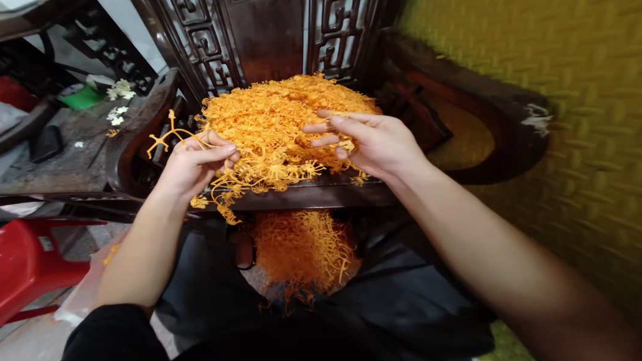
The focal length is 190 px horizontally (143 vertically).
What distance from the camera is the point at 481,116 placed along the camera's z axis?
353 mm

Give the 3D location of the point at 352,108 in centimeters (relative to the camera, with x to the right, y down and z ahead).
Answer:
(6.7, -22.1, 48.2)

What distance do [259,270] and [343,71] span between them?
909mm

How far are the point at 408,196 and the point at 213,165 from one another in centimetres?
25.8

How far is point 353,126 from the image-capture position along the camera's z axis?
249mm

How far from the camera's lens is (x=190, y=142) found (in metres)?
0.198

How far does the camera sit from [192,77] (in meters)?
0.455

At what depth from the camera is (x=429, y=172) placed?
262 millimetres

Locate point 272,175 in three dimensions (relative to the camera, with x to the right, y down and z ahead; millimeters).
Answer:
(-59, -8, 238)

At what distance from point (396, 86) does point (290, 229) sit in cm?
53.5

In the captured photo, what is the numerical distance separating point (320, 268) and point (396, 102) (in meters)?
0.549

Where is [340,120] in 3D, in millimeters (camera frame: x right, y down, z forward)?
(22, -100, 256)

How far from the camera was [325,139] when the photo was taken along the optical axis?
25.8 cm

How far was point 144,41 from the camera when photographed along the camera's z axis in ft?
1.283

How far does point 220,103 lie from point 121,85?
0.360 m

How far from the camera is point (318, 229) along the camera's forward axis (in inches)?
23.05

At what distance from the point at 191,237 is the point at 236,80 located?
23.00 inches

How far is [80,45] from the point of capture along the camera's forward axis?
0.206 m
